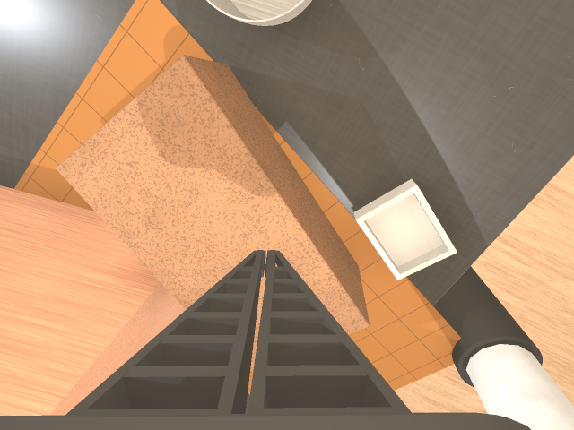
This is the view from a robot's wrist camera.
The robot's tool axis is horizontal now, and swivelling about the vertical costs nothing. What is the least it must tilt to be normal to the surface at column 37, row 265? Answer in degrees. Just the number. 0
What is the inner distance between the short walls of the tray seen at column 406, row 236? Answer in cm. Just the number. 7
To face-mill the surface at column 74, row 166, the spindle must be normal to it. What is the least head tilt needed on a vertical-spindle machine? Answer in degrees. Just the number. 0
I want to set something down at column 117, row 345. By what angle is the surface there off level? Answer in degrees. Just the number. 90
